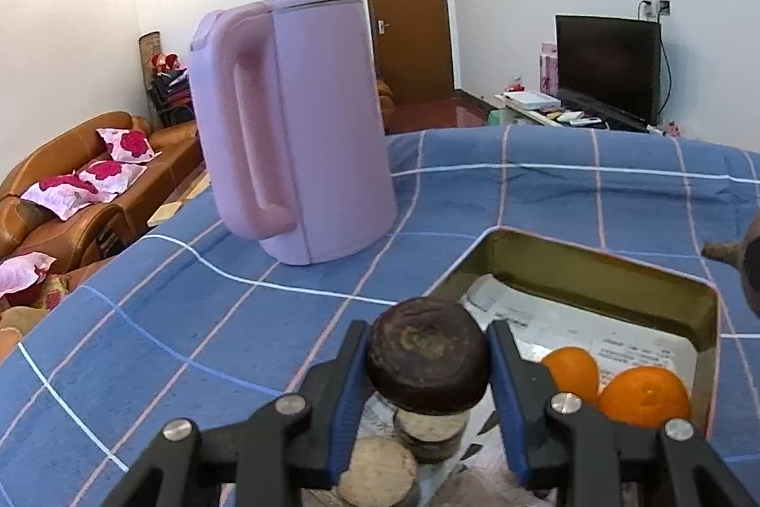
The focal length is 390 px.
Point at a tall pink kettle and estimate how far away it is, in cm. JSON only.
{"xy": [283, 81], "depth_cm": 23.7}
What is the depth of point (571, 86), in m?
1.857
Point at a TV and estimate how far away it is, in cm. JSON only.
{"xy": [608, 58], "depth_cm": 149.1}
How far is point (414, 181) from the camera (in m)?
0.394
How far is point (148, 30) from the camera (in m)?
2.966
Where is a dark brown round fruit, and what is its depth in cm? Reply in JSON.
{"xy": [426, 359], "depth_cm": 10.0}
